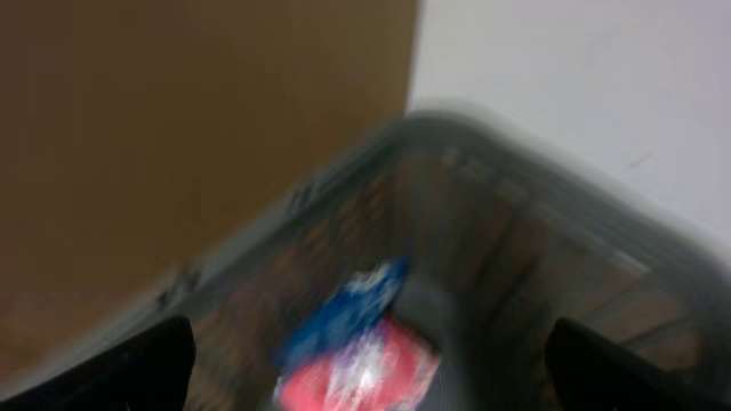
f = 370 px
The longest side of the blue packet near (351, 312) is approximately 7.6 in.
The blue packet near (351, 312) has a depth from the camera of 15.7 in.
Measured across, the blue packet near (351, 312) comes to 2.0 in.
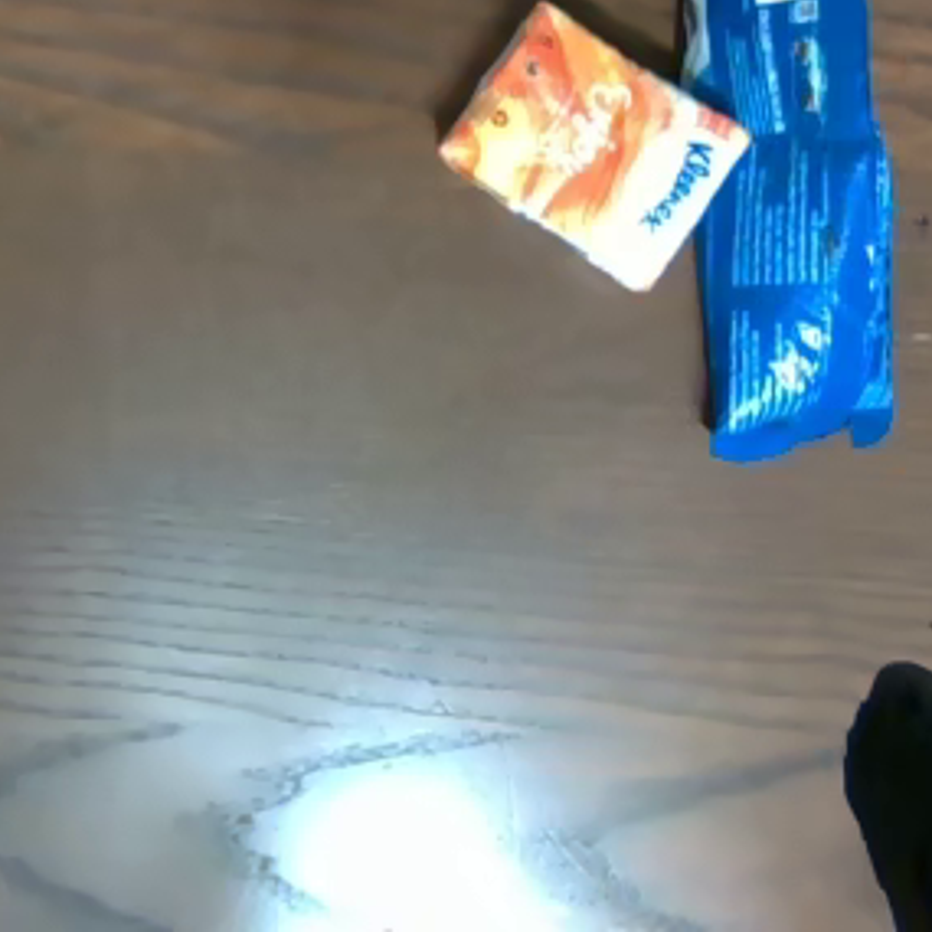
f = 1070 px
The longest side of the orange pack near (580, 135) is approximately 2.8 in.
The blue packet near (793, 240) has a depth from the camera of 11.7 in.
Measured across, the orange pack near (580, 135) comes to 2.0 in.
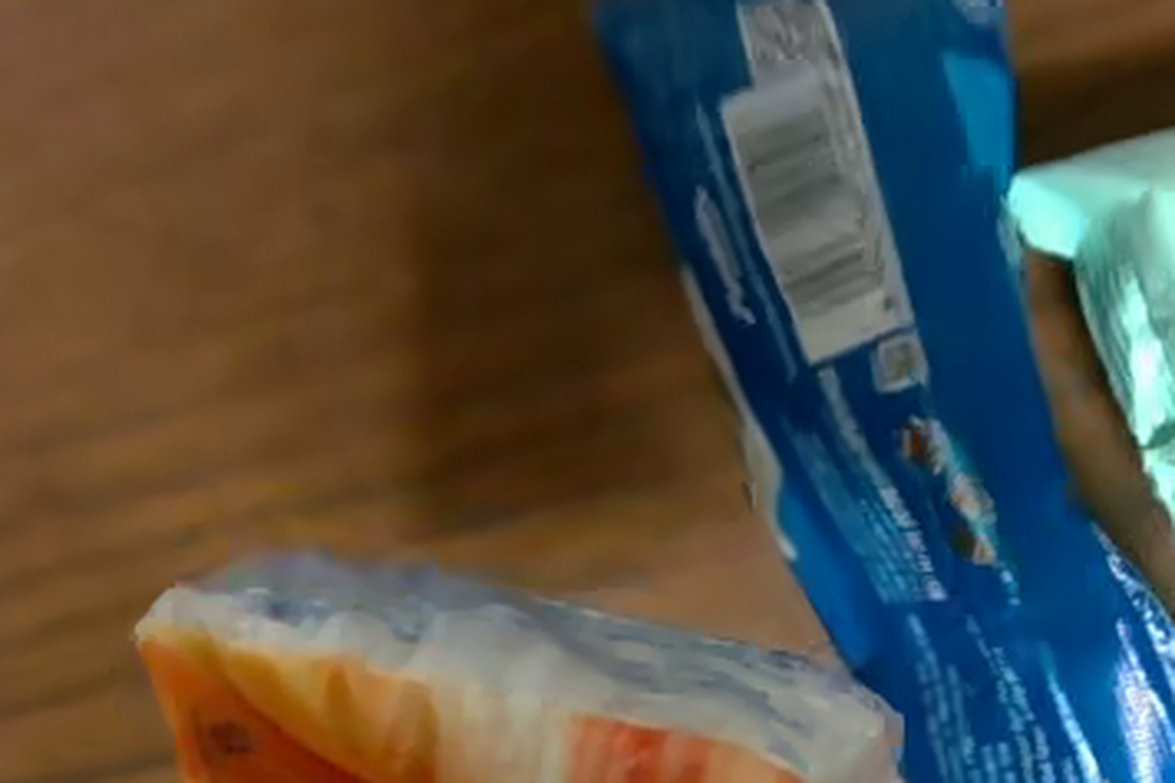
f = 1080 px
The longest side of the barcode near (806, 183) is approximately 1.4 in.
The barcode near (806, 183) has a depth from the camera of 5.4 in.
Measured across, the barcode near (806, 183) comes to 0.6 in.
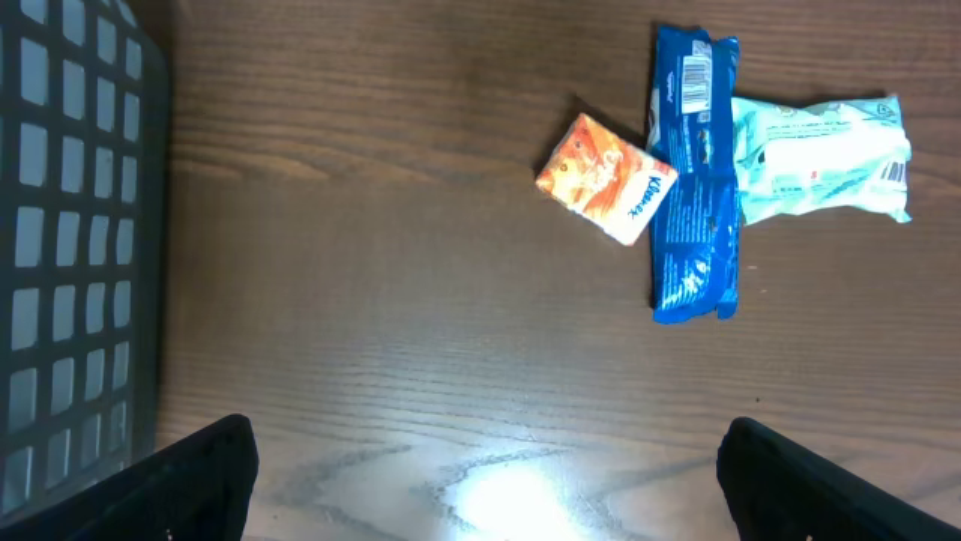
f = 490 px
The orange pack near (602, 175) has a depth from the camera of 11.7 in.
